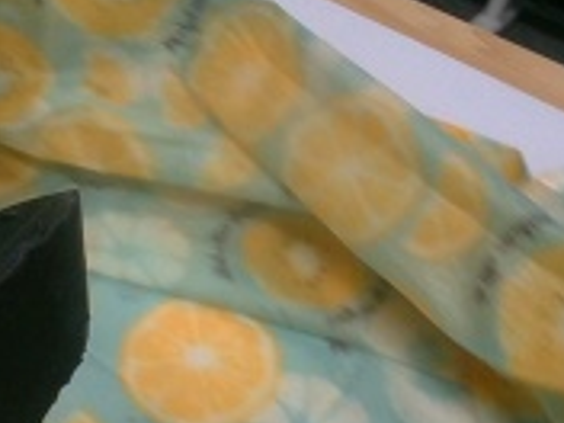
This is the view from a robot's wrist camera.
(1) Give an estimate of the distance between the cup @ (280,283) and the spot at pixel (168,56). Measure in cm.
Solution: I'd need a view that shows the cup, and this one doesn't.
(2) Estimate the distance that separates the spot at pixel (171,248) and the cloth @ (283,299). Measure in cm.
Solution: 4.5 cm
